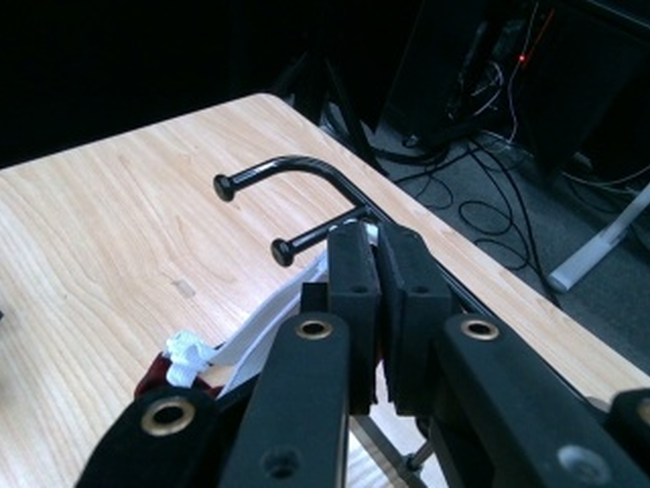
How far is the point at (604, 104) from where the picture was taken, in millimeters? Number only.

1236

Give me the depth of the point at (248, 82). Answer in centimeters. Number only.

141.3

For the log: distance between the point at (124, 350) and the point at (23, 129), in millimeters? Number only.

902

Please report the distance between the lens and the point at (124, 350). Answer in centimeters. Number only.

34.1

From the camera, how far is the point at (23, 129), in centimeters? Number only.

99.5

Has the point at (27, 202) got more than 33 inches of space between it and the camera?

no

